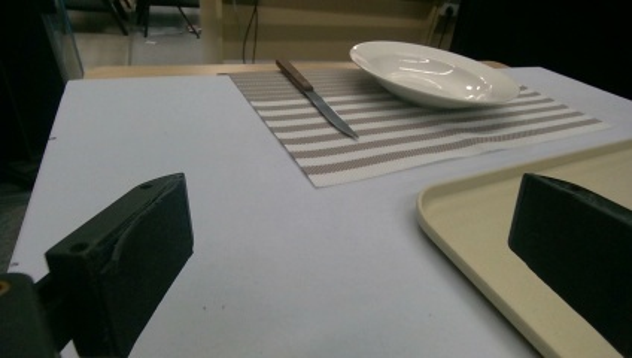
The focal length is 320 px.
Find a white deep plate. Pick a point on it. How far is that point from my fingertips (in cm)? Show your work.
Where the fingertips would meet: pixel (345, 184), depth ≈ 11.2 cm
White deep plate: pixel (437, 78), depth ≈ 46.7 cm
Forward = object depth − fingertip depth = 46.7 − 11.2 = 35.5 cm
Right of the fingertips ≈ 16.6 cm
Down from the fingertips ≈ -14.8 cm
Straight-line distance = √(forward² + right² + down²) = √(35.5² + 16.6² + (-14.8)²) = 41.9 cm
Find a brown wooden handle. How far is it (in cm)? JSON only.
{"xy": [288, 70], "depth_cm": 41.2}
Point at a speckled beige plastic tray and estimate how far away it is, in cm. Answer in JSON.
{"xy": [465, 205], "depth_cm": 24.0}
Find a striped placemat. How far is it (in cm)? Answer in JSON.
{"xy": [413, 136], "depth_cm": 32.6}
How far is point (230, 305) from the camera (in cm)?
15.5
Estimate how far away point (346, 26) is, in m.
1.683
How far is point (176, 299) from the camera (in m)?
0.154
